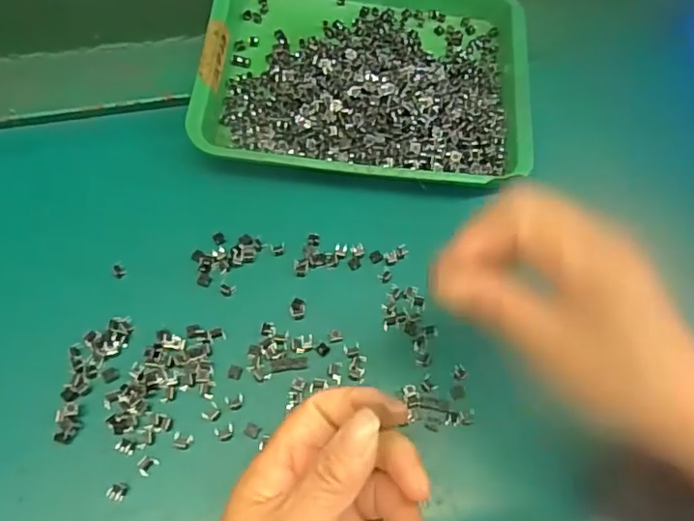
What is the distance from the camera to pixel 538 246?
20.9 cm

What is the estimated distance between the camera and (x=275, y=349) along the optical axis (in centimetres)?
30.9

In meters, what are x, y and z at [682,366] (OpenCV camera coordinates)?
(0.132, 0.042, 0.216)

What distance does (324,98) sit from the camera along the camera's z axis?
36.2 centimetres

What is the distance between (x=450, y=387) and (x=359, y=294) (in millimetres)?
73

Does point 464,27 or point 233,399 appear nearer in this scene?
point 233,399

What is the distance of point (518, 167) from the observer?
351 mm

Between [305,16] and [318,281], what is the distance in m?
0.203

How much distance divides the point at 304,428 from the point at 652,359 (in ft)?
0.478

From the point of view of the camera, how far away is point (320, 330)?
316 mm

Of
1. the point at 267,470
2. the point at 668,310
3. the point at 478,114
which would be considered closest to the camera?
the point at 668,310

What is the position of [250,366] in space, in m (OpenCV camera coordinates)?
(-0.051, 0.056, 0.304)

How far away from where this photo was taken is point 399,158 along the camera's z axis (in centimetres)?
34.6

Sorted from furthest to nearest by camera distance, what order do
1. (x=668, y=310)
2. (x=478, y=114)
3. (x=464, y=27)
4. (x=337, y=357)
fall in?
(x=464, y=27) > (x=478, y=114) > (x=337, y=357) > (x=668, y=310)

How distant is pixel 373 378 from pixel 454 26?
271 mm

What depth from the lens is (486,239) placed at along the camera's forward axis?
21.8 cm

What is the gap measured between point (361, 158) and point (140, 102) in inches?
6.12

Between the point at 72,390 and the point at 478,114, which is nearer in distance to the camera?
the point at 72,390

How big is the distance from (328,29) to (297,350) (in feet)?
0.764

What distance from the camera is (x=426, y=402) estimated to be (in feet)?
0.986

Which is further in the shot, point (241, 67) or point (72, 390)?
point (241, 67)

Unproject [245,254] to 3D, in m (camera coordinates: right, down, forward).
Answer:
(-0.059, -0.004, 0.333)

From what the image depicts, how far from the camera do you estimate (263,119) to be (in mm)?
365
